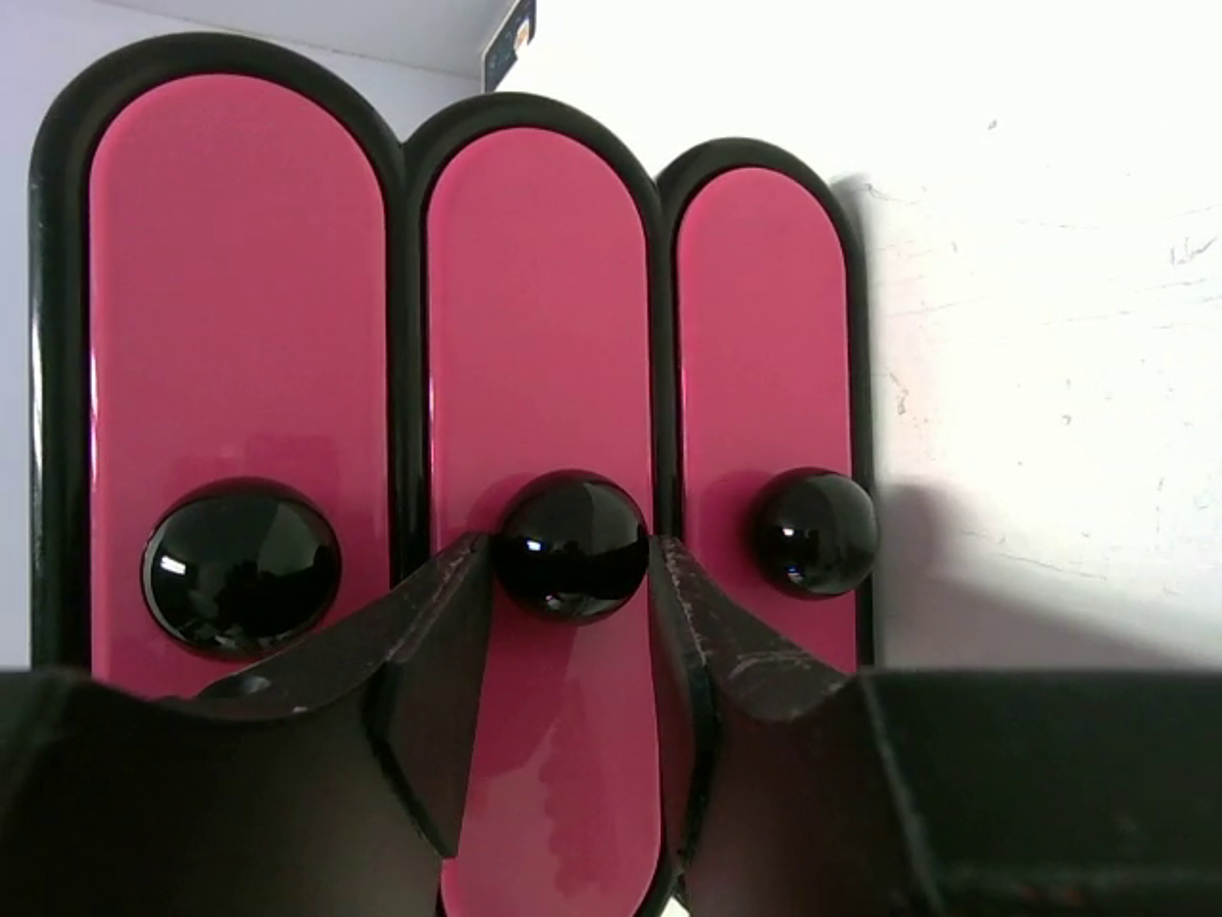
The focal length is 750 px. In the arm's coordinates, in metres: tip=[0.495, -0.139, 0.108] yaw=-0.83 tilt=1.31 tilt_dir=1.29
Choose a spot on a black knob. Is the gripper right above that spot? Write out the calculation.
Black knob: pixel (243, 558)
Spot straight below the gripper: (569, 550)
Error right in the picture ≈ 0.004 m
Error up in the picture ≈ -0.001 m
Picture right, in the arm's axes = (cos(yaw), sin(yaw)) = (cos(-0.83), sin(-0.83)) = (0.675, -0.738)
Picture up, in the arm's axes = (-sin(yaw), cos(yaw)) = (0.738, 0.675)
Move = error right * picture right + error up * picture up = 0.004 * (0.675, -0.738) + (-0.001) * (0.738, 0.675) = (0.002, -0.004) m
Target = tip + move = (0.495, -0.139) + (0.002, -0.004) = (0.497, -0.143) m
Length of the move = sqrt(0.002^2 + (-0.004)^2) = 0.004 m
Lined up (within 0.02 m)? 0.004 < 0.02, so yes
